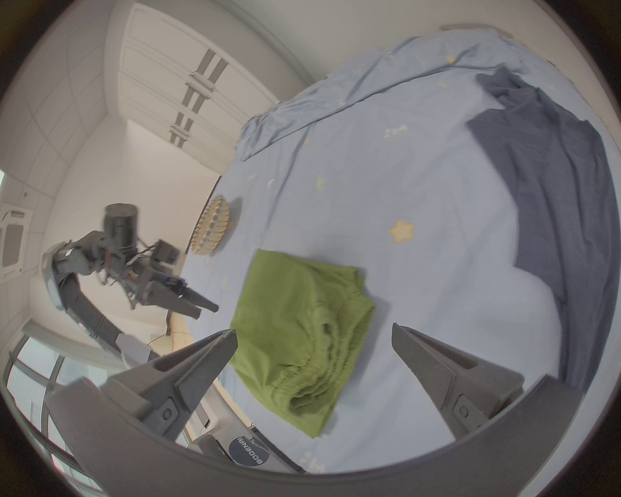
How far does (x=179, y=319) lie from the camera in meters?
2.349

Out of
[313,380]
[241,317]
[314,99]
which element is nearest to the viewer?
[313,380]

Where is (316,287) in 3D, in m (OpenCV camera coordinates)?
(0.008, 0.050, 0.215)

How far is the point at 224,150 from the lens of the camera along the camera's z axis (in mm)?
1604

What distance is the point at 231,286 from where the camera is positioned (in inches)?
17.75

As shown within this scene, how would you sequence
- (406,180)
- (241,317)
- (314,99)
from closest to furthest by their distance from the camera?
(406,180), (241,317), (314,99)

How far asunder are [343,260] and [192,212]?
359.7 centimetres

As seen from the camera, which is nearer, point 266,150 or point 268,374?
point 268,374

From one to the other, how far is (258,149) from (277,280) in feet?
2.539

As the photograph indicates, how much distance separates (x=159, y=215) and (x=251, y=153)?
2.873 m

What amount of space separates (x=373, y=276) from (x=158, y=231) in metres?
3.583

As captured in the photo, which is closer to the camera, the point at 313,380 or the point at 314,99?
the point at 313,380

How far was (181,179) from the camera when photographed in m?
2.560

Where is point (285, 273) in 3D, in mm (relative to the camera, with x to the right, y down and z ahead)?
(-39, 40, 264)

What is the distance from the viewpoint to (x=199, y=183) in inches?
110.90

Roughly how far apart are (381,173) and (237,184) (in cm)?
72.2

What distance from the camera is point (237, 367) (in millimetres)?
255

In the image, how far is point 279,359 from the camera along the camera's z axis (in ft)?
0.723

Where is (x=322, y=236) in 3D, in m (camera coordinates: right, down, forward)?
(0.024, -0.023, 0.310)

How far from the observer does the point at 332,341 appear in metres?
0.184

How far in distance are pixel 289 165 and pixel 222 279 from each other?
1.390 ft

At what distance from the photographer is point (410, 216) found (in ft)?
0.721
